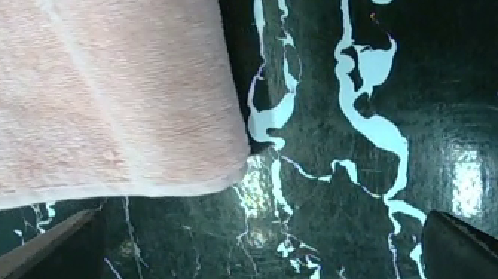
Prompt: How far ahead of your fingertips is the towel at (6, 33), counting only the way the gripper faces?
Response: roughly 9.6 cm

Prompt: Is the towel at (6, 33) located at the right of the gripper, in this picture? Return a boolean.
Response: false

